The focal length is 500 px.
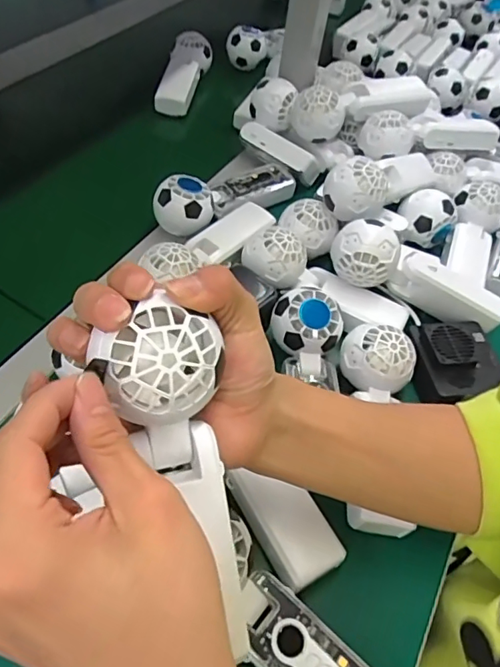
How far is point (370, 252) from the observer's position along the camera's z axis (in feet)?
1.504

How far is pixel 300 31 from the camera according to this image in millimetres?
674

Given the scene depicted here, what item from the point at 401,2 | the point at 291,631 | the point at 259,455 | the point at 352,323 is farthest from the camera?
the point at 401,2

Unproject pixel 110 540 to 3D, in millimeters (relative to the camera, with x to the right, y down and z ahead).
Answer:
(-46, 68, 167)

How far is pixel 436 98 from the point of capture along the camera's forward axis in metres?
0.708

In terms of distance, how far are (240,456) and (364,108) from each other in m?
0.496

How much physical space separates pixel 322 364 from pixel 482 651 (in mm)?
230

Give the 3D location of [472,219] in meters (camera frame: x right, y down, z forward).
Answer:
(0.253, -0.130, 0.579)

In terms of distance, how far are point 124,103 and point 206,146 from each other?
0.260 metres

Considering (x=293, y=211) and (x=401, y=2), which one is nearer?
(x=293, y=211)

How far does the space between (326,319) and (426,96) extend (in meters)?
0.381

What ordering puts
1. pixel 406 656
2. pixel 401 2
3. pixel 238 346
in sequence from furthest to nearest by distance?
pixel 401 2
pixel 406 656
pixel 238 346

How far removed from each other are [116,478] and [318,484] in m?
0.159

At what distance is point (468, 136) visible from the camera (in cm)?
60.6

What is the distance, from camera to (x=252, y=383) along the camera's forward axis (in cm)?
25.7

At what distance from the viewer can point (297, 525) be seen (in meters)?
0.360

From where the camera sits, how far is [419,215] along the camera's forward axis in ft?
1.793

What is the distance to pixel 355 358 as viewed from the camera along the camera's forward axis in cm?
43.3

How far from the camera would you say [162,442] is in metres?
0.246

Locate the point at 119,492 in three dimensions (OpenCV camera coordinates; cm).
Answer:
(-4.6, 5.7, 18.0)

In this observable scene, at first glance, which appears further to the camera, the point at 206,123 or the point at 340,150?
the point at 206,123

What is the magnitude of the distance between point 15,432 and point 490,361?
41.8 centimetres
